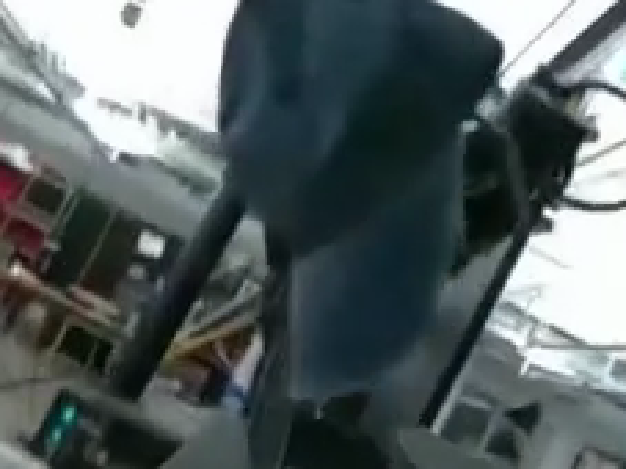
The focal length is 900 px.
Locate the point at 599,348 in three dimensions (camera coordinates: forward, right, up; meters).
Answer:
(4.207, 1.316, -0.538)

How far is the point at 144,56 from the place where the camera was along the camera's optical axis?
425.7 centimetres

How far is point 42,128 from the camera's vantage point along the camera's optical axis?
4224 millimetres

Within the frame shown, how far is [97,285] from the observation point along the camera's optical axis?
4.162 meters

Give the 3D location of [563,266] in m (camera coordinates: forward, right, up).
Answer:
(4.339, 1.179, -0.159)

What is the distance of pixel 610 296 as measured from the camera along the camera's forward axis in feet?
13.965

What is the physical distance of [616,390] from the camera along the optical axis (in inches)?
163.08

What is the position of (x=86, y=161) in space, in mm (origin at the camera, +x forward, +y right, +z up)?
(4242, -1089, 345)

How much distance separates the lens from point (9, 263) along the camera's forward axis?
4.093 metres

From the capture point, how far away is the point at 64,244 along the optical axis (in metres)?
4.155

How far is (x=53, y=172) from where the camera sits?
4.184m

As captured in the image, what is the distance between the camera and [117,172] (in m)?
4.253
